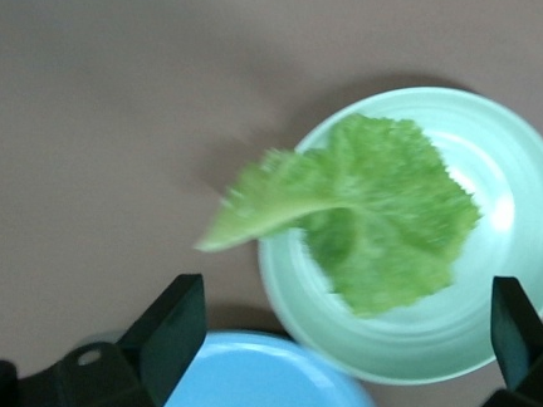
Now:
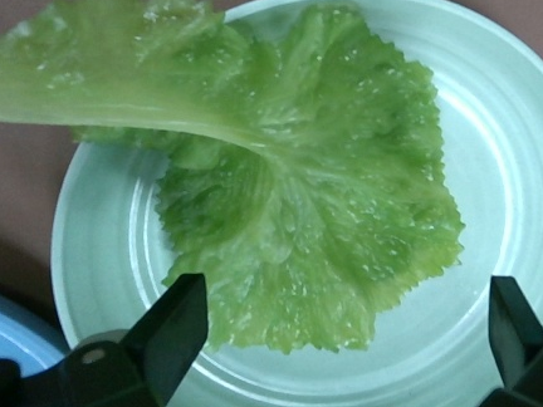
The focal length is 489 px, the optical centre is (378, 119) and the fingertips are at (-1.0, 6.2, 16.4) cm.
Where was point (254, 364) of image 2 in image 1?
[397, 320]
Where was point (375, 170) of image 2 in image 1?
[407, 187]
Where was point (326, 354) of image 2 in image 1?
[434, 296]
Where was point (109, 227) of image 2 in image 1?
[291, 275]
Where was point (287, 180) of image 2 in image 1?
[364, 213]
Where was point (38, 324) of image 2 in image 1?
[280, 338]
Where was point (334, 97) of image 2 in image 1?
[368, 160]
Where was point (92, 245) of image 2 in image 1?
[289, 288]
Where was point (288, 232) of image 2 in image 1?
[377, 239]
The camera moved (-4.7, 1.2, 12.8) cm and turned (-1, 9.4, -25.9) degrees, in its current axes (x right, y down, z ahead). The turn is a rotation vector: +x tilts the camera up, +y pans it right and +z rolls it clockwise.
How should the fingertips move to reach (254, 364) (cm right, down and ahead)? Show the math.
In image 1: (397, 320)
Lens distortion: small
With the camera's turn undone = (397, 320) rotated by (1, -9.4, 25.9) degrees = (230, 285)
Shift in y = 285 - 364 = -79 px
Pixels from centre = 285 - 119 = 166 px
Depth = (focal length * move down - pixels from centre * move ahead) / shift = (489 * 1.2 - 166 * 12.8) / (-79) = (586.8 - 2124.8) / (-79) = -1538 / (-79) = 19.5 cm
Right of the camera = (x - centre x) * depth / focal length = (254 - 378) * 19.5 / 489 = -4.9 cm
Down from the camera = (y - centre y) * depth / focal length = (364 - 119) * 19.5 / 489 = 9.8 cm
Offset = (right, down, depth) - fingertips = (-4.9, 9.8, 19.5) - (-1.0, 6.2, 16.4) = (-3.9, 3.6, 3.1) cm
Between the fingers? no
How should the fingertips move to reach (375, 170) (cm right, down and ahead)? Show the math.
In image 1: (407, 187)
Lens distortion: small
With the camera's turn undone = (407, 187) rotated by (1, -9.4, 25.9) degrees = (298, 167)
Shift in x = 298 - 375 = -77 px
Pixels from centre = 298 - 378 = -80 px
Depth = (focal length * move right - pixels from centre * move ahead) / shift = (489 * (-4.7) - (-80) * 12.8) / (-77) = (-2298.3 - (-1024)) / (-77) = -1274.3 / (-77) = 16.5 cm
Right of the camera = (x - centre x) * depth / focal length = (375 - 378) * 16.5 / 489 = -0.1 cm
Down from the camera = (y - centre y) * depth / focal length = (170 - 119) * 16.5 / 489 = 1.7 cm
Offset = (right, down, depth) - fingertips = (-0.1, 1.7, 16.5) - (-1.0, 6.2, 16.4) = (0.9, -4.5, 0.1) cm
Between the fingers? no
